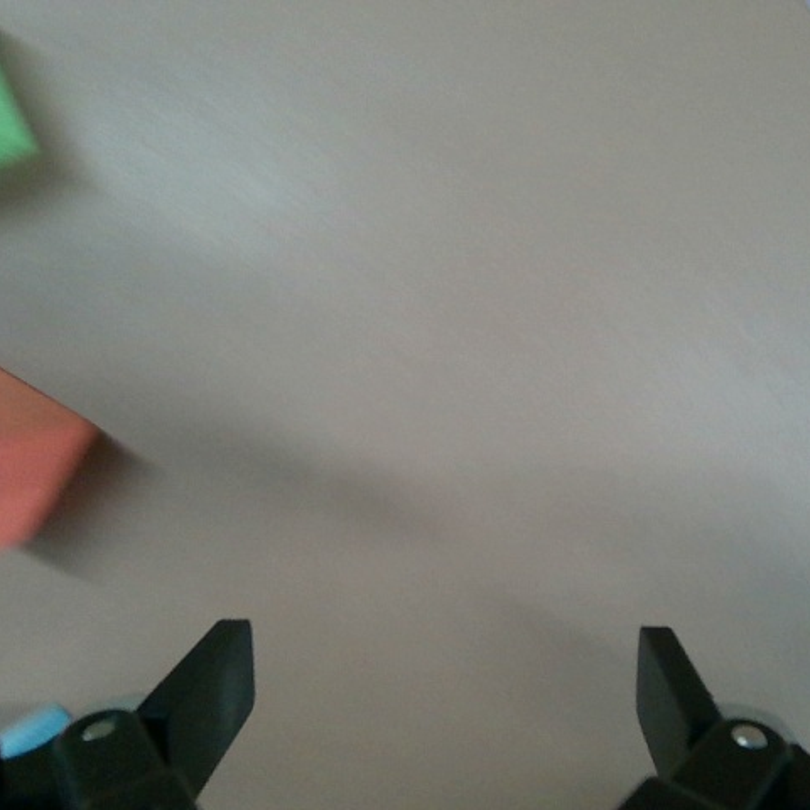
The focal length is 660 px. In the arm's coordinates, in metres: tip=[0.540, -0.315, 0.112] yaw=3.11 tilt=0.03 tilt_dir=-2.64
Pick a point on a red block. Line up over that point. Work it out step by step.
Red block: pixel (16, 446)
Where the gripper would land: (457, 536)
Offset right in the image ≈ -0.156 m
Offset up in the image ≈ 0.048 m
Image right, in the arm's axes = (cos(yaw), sin(yaw)) = (cos(3.11), sin(3.11)) = (-1.000, 0.032)
Image up, in the arm's axes = (-sin(yaw), cos(yaw)) = (-0.032, -1.000)
Move = offset right * image right + offset up * image up = -0.156 * (-1.000, 0.032) + 0.048 * (-0.032, -1.000) = (0.154, -0.053) m
Goal = tip + move = (0.540, -0.315) + (0.154, -0.053) = (0.694, -0.368) m
Length of the move = sqrt(0.154^2 + (-0.053)^2) = 0.163 m
Lined up already (within 0.02 m)? 0.163 >= 0.02, so no
